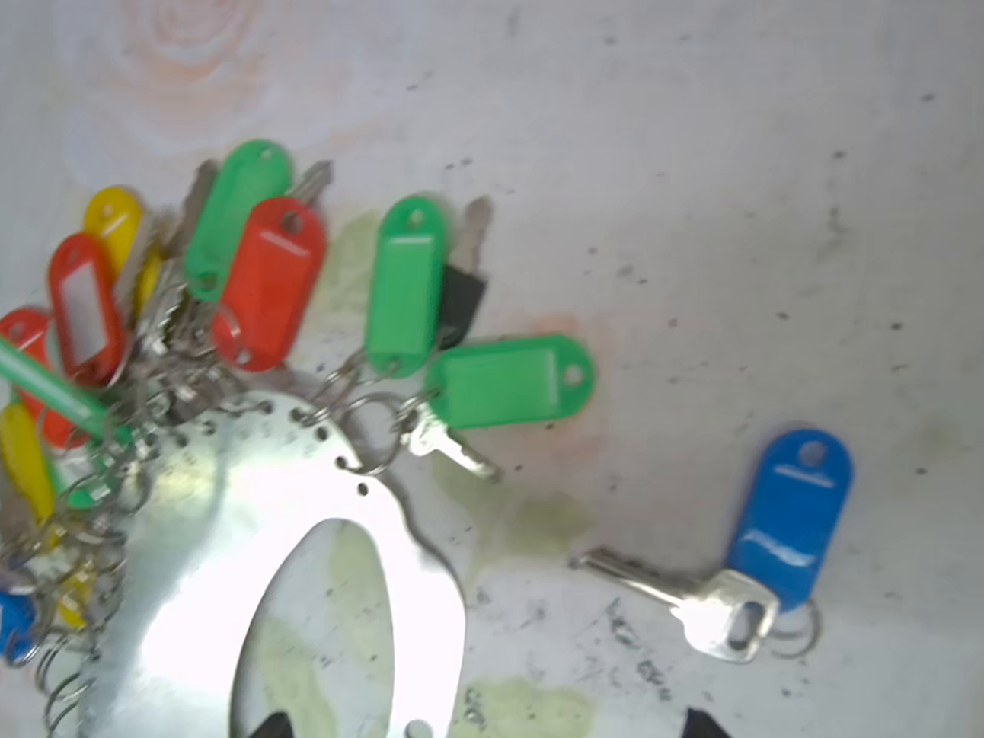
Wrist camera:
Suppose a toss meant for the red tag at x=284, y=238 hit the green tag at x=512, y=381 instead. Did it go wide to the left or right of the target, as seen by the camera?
Right
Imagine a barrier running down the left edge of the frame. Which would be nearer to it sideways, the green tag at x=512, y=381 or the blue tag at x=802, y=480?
The green tag
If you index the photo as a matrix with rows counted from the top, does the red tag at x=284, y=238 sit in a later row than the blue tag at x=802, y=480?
No
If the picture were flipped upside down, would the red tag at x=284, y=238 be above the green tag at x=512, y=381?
No
